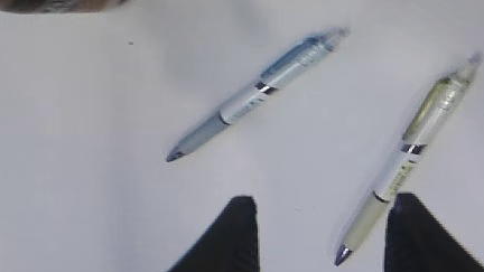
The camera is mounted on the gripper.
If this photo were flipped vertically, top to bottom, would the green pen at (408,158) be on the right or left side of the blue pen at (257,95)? right
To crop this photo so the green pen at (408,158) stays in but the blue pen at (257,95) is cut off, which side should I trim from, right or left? left
